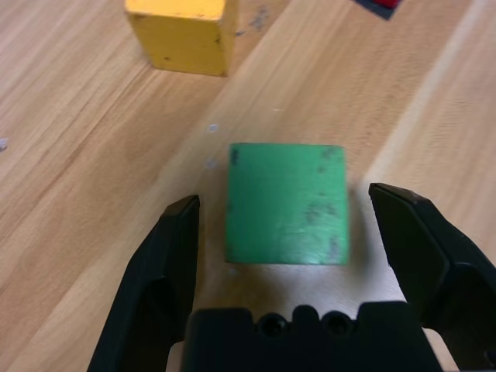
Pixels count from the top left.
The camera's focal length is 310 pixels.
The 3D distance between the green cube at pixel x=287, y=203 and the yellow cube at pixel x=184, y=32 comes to 8.1 cm.
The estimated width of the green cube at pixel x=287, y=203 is 4.2 cm.
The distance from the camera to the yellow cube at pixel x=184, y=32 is 12.4 cm.
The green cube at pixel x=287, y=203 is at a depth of 10.8 cm.
